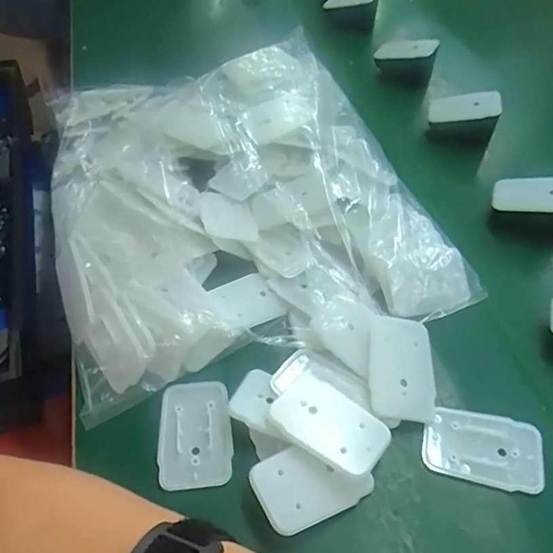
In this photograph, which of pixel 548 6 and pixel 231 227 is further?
pixel 548 6

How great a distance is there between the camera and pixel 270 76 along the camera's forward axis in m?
0.485

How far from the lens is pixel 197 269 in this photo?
400mm

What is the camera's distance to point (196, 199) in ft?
1.374

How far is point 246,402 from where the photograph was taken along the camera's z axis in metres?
0.332

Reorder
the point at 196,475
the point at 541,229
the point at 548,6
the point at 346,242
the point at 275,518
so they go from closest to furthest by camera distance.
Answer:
the point at 275,518 < the point at 196,475 < the point at 346,242 < the point at 541,229 < the point at 548,6

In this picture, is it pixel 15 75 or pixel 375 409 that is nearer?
pixel 375 409

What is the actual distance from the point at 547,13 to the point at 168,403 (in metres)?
0.729

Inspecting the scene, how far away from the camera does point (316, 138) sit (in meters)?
0.445

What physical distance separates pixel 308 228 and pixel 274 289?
0.053 meters

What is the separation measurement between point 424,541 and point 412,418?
0.069 metres

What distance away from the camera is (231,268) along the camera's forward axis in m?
0.409

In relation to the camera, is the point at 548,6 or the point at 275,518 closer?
the point at 275,518

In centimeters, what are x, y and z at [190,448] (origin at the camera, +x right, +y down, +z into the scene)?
(-5.3, 10.6, 32.8)

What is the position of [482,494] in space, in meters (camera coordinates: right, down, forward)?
(0.120, 0.127, 0.310)

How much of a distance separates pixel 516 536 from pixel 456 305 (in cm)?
15.3

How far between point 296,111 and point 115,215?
0.610 ft

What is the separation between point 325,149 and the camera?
443mm

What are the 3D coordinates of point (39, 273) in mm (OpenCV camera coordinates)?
(-317, -4, 712)

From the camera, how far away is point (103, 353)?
0.350 m

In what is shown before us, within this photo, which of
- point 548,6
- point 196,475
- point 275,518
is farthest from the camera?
point 548,6

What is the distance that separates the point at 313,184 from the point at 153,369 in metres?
0.191

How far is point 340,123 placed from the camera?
46.2 cm
